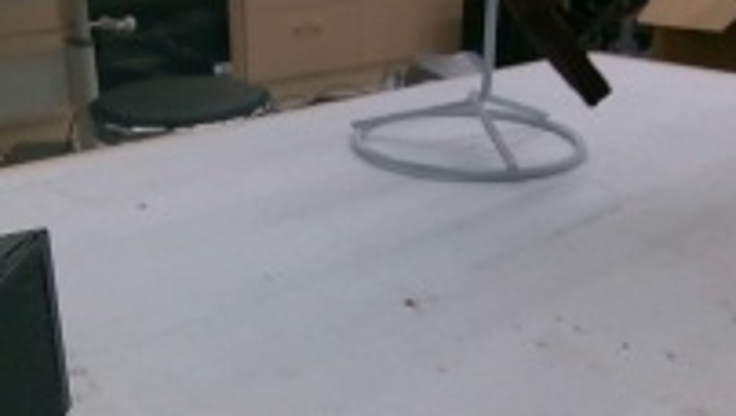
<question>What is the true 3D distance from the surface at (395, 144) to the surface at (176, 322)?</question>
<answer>Approximately 23.4 centimeters.</answer>
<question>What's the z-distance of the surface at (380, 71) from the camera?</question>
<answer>The surface at (380, 71) sits about 348.0 centimeters away.</answer>
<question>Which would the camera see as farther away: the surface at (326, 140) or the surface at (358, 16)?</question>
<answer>It would be the surface at (358, 16).</answer>
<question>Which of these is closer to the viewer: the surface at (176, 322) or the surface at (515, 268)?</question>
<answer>The surface at (176, 322) sits closer.</answer>
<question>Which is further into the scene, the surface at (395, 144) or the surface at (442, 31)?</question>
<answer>The surface at (442, 31), I'd say.</answer>
